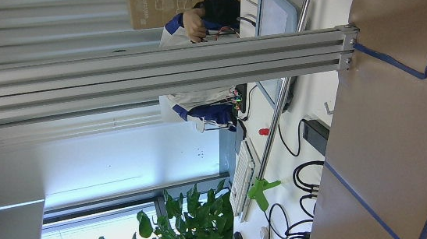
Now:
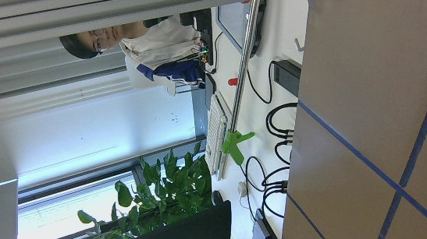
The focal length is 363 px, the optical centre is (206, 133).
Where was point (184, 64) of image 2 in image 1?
[217, 107]
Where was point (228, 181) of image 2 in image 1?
[251, 224]
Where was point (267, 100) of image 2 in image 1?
[295, 153]
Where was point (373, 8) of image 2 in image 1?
[395, 94]
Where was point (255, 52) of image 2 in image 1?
[287, 108]
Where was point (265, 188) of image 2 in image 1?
[287, 236]
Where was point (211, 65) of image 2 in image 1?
[243, 112]
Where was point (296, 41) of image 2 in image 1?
[325, 105]
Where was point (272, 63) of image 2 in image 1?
[302, 121]
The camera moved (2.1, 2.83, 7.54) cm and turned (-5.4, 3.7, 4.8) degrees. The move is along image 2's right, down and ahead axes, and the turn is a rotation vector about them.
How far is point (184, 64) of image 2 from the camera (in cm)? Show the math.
Match in image 1: (217, 107)
Lens distortion: small
Corrected for the turn = (217, 107) rotated by (5.4, -3.7, -4.8) degrees = (190, 72)
Disparity in y = 72 − 64 = 8 px, too small to triangulate
Estimated depth ≈ 159.9 cm
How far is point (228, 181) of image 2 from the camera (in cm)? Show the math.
Match in image 1: (251, 224)
Lens distortion: small
Corrected for the turn = (251, 224) rotated by (5.4, -3.7, -4.8) degrees = (233, 185)
Disparity in x = 233 − 228 = 5 px, too small to triangulate
Estimated depth ≈ 144.8 cm
